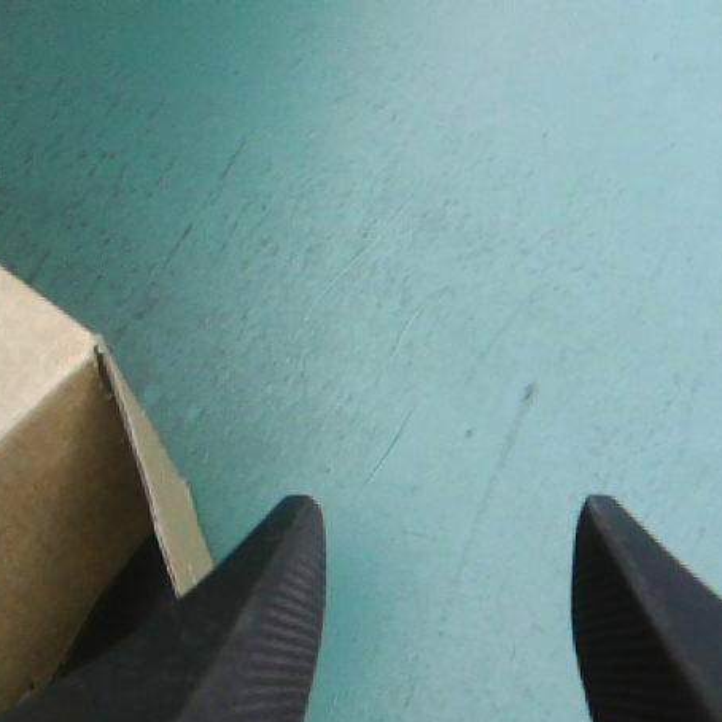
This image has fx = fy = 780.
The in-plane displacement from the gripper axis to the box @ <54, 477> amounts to 10.0 centimetres left and 3.1 centimetres down.
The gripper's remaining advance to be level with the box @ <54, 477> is 7.6 centimetres.
